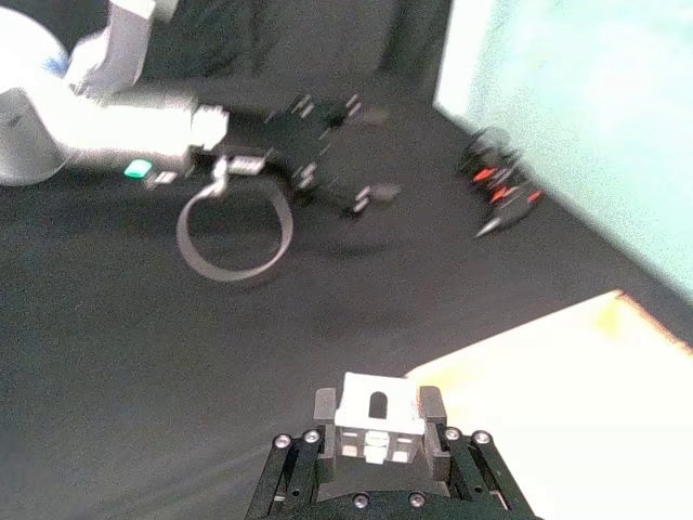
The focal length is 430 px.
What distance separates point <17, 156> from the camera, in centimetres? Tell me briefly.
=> 27.6 cm from the camera.
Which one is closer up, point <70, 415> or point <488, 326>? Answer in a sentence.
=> The closer one is point <70, 415>.
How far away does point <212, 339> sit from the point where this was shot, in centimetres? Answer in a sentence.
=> It's roughly 31.4 cm from the lens.
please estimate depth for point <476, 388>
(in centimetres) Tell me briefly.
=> Roughly 30.7 cm from the viewpoint.
